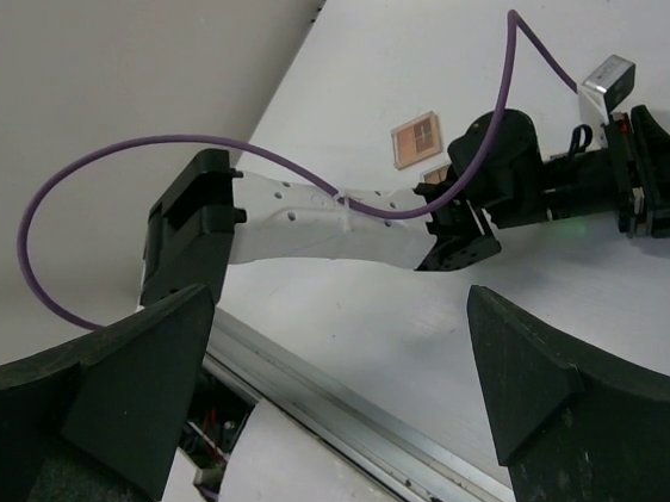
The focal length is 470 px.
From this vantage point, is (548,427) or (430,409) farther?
(430,409)

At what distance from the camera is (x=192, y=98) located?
34.51 inches

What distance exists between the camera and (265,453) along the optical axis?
0.580m

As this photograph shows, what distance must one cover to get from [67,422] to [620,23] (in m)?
0.637

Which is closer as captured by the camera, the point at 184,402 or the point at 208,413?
the point at 184,402

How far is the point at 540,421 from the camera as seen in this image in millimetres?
89

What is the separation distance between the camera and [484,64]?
2.001 feet

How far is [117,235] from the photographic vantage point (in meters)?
0.847

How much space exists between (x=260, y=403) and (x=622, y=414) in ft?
1.963

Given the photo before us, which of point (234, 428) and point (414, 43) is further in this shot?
point (414, 43)

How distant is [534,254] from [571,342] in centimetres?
41.1

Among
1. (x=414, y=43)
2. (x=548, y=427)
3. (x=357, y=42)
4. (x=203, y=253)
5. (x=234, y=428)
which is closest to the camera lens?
(x=548, y=427)

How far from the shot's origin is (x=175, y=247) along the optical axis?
35.1cm

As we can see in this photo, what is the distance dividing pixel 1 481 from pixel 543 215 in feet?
1.362

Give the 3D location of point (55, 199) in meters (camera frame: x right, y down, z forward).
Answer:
(-0.452, -0.083, 0.769)

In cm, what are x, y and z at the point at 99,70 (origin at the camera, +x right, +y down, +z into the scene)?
(-38.5, -29.4, 76.6)

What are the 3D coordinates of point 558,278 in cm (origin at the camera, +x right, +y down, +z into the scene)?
(22.0, 2.7, 45.0)

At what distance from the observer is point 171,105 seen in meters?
0.855

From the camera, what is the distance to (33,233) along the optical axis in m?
0.760

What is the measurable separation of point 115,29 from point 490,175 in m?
0.697

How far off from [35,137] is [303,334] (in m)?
0.518

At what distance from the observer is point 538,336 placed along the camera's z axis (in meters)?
0.097

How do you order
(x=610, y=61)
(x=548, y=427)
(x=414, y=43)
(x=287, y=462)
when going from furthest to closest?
(x=414, y=43)
(x=287, y=462)
(x=610, y=61)
(x=548, y=427)
